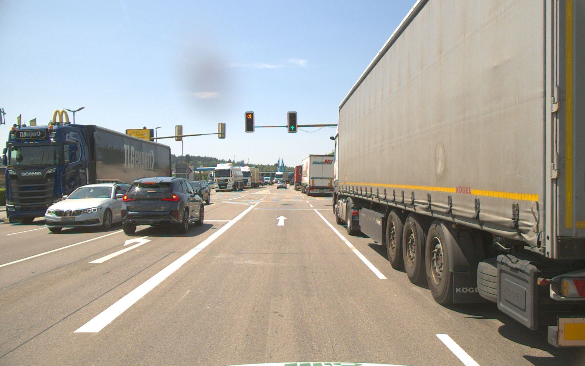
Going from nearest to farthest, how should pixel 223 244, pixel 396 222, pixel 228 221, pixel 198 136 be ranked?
pixel 396 222 → pixel 223 244 → pixel 228 221 → pixel 198 136

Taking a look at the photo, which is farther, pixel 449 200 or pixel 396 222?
pixel 396 222

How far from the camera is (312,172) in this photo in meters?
47.9

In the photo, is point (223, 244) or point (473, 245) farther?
point (223, 244)

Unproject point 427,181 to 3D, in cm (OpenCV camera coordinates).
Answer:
(177, 2, 669)

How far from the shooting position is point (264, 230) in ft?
52.4

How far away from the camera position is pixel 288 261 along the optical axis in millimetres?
9710

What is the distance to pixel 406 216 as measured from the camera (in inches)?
326

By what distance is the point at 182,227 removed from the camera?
14453 millimetres

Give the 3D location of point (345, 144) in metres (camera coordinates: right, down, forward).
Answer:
(1.50, -1.05, 15.41)

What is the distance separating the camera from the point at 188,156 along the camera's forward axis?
78472 millimetres

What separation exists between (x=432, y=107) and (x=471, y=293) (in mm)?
2340

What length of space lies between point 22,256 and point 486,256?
9463mm

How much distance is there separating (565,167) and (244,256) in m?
7.52

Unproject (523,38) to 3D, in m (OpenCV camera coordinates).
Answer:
(1.76, -1.05, 3.83)

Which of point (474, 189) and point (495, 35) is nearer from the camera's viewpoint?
point (495, 35)

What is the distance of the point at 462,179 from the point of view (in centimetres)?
535

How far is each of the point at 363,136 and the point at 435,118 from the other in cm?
576

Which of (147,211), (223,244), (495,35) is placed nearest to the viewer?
(495,35)

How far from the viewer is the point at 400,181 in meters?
8.13

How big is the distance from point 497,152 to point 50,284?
255 inches

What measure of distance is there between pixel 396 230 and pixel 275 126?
25515 mm

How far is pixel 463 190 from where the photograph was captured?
5.31 meters
